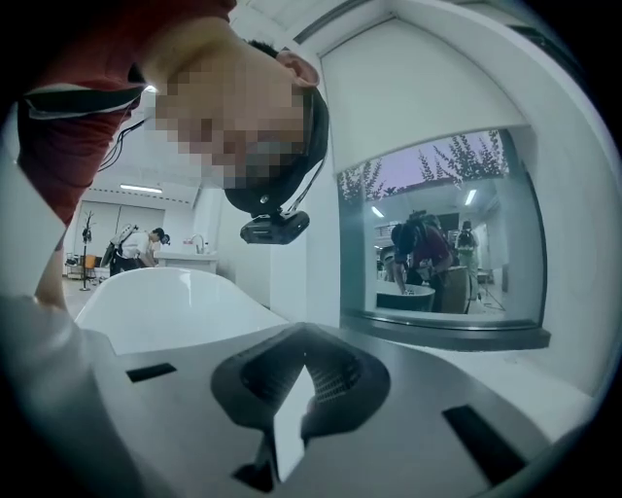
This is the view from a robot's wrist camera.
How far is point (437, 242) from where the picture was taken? Around 52.7 centimetres.
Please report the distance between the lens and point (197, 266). 95.4 centimetres.
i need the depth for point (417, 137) Estimated at 34.9 centimetres.
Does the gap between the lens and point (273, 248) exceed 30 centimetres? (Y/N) Y
